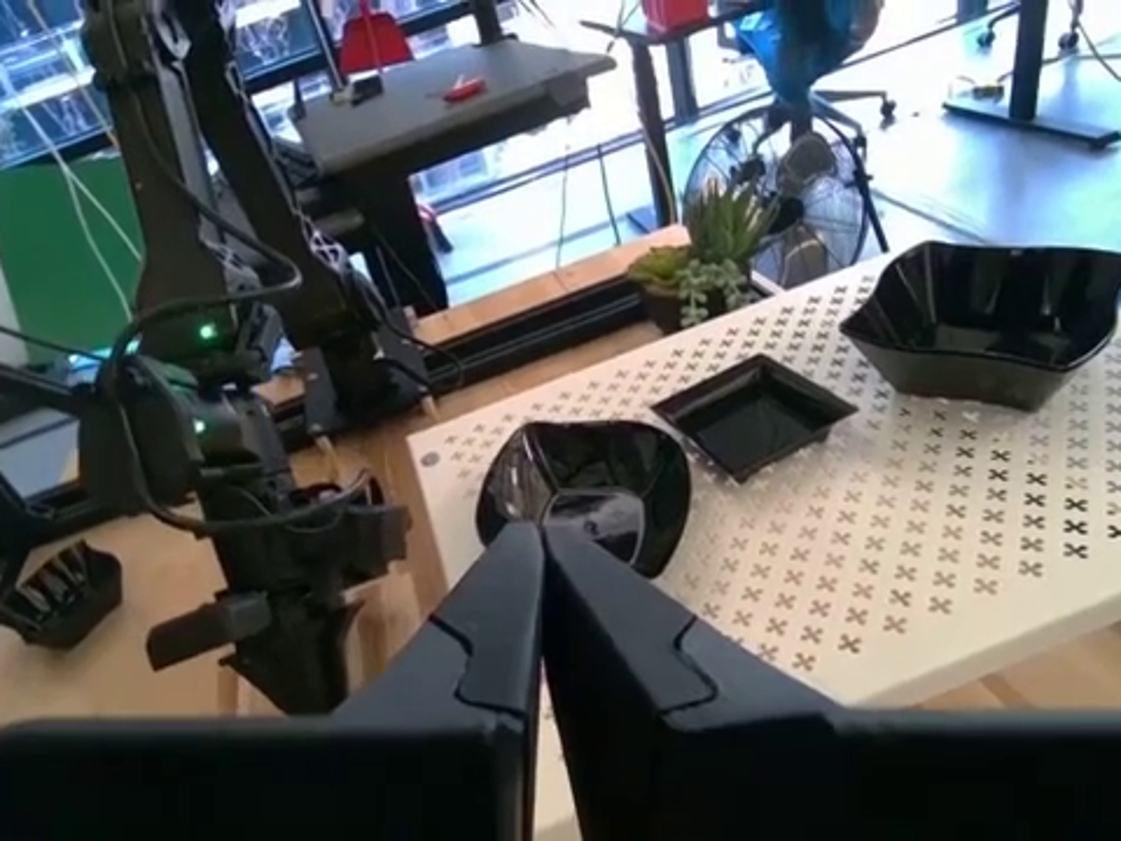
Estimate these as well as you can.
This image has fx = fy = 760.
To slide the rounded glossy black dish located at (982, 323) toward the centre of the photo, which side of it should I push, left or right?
right

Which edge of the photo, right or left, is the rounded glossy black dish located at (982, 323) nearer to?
right

